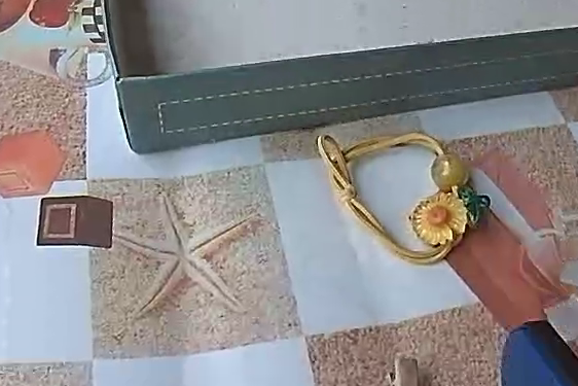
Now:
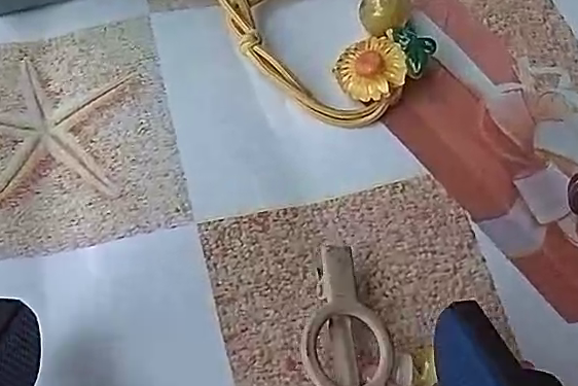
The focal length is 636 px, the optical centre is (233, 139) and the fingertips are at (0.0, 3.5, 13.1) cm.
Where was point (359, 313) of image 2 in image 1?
out of view
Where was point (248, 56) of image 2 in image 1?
[345, 205]
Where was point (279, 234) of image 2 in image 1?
[365, 346]
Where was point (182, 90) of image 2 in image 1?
[292, 229]
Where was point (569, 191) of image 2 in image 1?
out of view
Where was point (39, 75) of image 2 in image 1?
[175, 209]
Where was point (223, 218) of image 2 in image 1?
[324, 333]
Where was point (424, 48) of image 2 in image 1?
[480, 204]
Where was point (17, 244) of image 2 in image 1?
[163, 345]
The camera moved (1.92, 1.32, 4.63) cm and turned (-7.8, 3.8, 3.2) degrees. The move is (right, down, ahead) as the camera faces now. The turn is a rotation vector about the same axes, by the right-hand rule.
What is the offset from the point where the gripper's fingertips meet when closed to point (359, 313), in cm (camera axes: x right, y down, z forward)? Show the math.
Match in image 1: out of view, so can't triangulate
Depth by eye ≈ 13.1 cm
Right of the camera ≈ 2.7 cm
Down from the camera ≈ 3.7 cm
Offset = (right, down, depth) - fingertips = (2.7, 3.7, 13.1) - (0.0, 3.5, 13.1) = (2.7, 0.2, 0.0) cm
Would closing now pinch that exact spot? maybe
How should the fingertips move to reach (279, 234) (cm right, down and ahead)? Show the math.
Match in image 1: (365, 346)
Lens distortion: too large to triangulate
Depth by eye ≈ 14.0 cm
Right of the camera = (x - centre x) × depth / focal length = (279 - 233) × 14.0 / 636 = 1.0 cm
Down from the camera = (y - centre y) × depth / focal length = (234 - 139) × 14.0 / 636 = 2.1 cm
Offset = (right, down, depth) - fingertips = (1.0, 2.1, 14.0) - (0.0, 3.5, 13.1) = (1.0, -1.4, 0.9) cm
Would closing now pinch that exact spot? maybe
